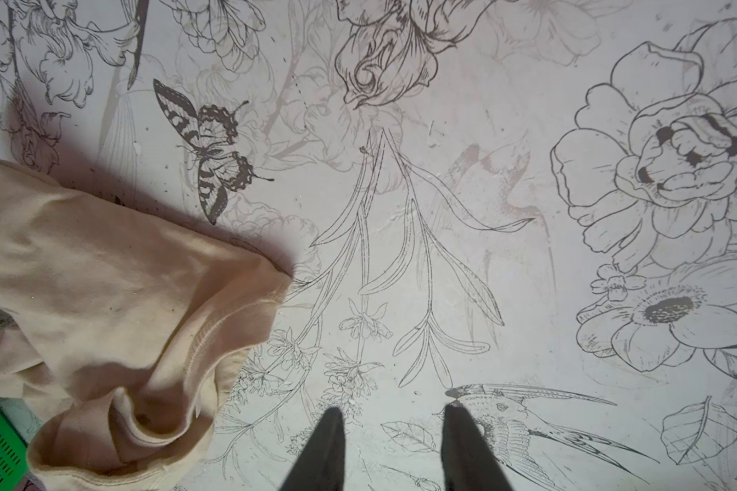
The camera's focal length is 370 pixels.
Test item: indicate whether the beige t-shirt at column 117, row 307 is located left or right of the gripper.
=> The beige t-shirt is positioned to the gripper's left.
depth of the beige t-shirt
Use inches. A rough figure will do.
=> The beige t-shirt lies at roughly 10 in from the camera.
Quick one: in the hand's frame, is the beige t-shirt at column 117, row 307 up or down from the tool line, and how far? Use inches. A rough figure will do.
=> For the arm to point straight at the beige t-shirt at column 117, row 307, its up/down shift in the tool frame is 3 in down.
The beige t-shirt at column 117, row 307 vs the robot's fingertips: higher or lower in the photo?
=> The beige t-shirt at column 117, row 307 is higher in the photo.
